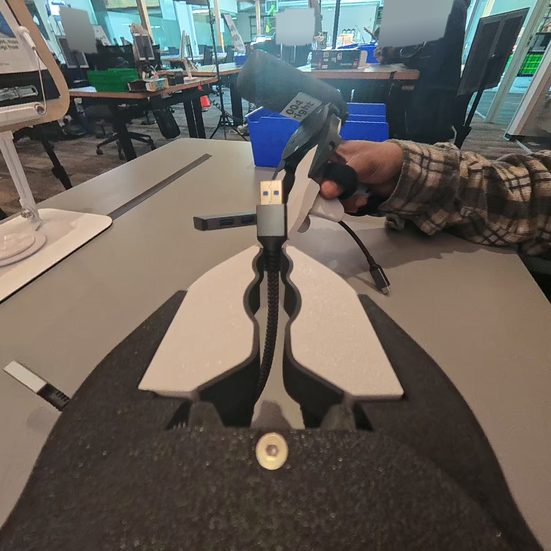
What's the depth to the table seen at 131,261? 13.4 inches
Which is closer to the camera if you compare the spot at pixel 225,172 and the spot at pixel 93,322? The spot at pixel 93,322
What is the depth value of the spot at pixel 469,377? 8.6 inches
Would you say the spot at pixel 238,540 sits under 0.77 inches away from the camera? No
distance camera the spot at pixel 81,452 2.1 inches
